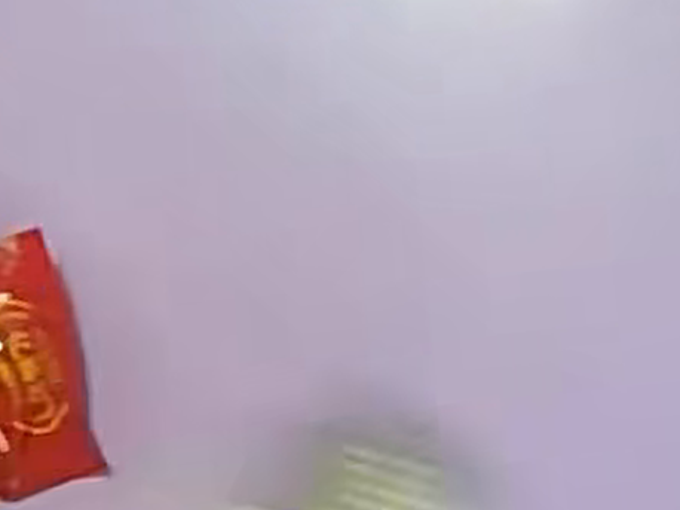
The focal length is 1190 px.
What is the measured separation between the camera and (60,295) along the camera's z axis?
495mm

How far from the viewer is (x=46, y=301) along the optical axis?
0.49 m

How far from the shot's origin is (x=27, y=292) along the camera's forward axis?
1.606ft

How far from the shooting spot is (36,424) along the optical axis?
0.49 metres

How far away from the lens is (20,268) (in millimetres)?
487

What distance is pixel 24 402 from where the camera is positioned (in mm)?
492
